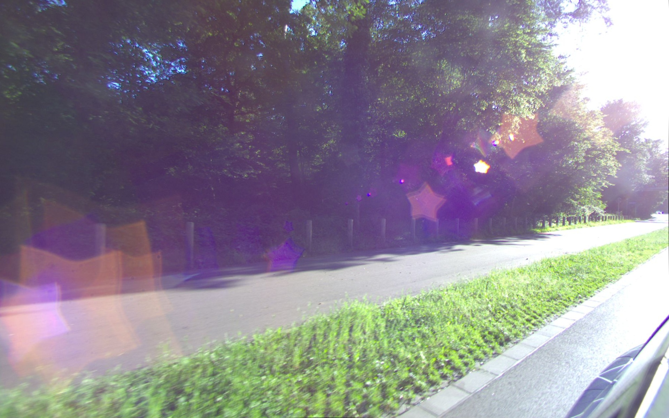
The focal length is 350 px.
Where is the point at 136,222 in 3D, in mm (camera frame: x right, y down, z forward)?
(-4614, 395, 8241)

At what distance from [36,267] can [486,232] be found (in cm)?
1681

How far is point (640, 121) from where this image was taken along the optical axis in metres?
61.0

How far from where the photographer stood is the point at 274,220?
10.8 meters

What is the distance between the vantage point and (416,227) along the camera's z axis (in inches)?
509

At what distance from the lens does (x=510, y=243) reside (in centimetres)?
1365

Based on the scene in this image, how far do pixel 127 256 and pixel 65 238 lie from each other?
124 centimetres

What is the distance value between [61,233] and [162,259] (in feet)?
7.41

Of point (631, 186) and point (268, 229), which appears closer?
point (268, 229)

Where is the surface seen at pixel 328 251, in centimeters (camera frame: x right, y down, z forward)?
(-6, 126, 976)

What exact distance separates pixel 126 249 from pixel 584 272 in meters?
10.2

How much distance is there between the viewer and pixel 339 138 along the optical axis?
12231 mm

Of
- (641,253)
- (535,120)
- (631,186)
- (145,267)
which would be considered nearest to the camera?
(145,267)

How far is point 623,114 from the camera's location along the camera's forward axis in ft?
189

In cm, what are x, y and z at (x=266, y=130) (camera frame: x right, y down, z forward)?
(-335, -376, 1821)

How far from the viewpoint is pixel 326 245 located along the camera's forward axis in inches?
402

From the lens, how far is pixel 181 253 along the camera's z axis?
776 cm

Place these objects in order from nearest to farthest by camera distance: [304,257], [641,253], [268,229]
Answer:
[304,257], [268,229], [641,253]

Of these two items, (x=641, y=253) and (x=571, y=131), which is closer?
(x=641, y=253)

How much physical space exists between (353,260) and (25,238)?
6959 mm

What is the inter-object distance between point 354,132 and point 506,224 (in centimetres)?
1272

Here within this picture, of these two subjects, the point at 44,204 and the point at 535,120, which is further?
the point at 535,120

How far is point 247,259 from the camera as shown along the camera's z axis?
26.7ft
